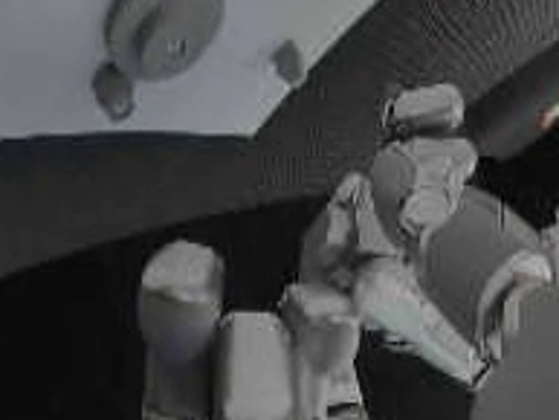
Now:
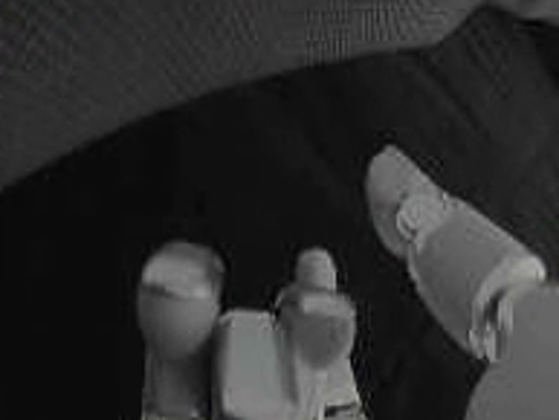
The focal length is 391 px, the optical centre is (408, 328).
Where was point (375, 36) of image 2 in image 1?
[292, 187]
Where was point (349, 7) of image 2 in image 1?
[257, 167]
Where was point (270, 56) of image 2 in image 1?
[171, 213]
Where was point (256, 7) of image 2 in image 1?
[147, 176]
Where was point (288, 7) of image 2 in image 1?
[184, 173]
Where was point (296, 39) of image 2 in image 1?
[199, 197]
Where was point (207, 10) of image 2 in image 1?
[90, 182]
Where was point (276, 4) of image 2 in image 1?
[170, 171]
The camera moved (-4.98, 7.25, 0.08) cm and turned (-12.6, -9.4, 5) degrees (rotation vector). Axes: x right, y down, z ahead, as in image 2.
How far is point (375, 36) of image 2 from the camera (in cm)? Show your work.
In image 1: (292, 187)
Lens distortion: too large to triangulate
Estimated depth ≈ 49.5 cm
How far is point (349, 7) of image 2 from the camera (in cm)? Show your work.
In image 1: (257, 167)
Lens distortion: too large to triangulate
Estimated depth ≈ 37.5 cm
